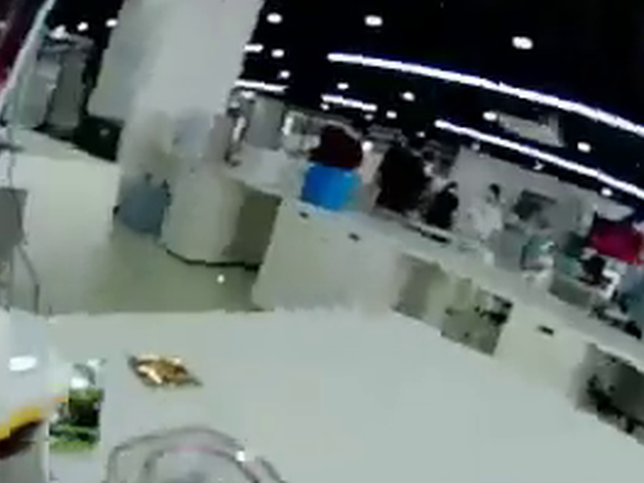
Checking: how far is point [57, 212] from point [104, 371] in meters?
1.63 meters
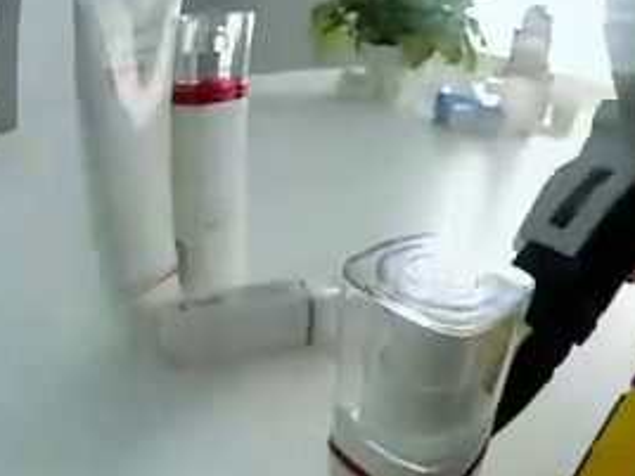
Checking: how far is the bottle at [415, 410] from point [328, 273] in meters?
0.26 meters
